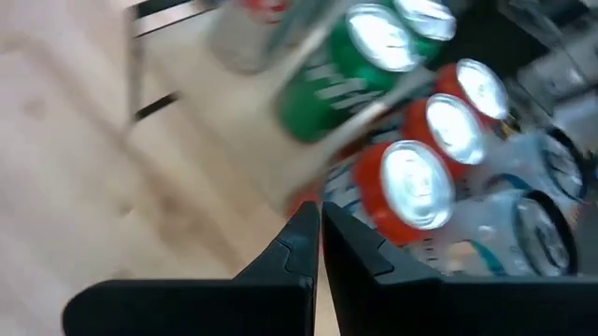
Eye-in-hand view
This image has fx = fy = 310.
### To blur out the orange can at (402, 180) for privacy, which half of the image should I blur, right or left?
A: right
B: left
A: right

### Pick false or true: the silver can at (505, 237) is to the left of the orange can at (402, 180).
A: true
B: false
B: false

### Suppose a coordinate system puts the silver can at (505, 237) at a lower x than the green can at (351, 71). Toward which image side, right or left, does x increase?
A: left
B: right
A: left

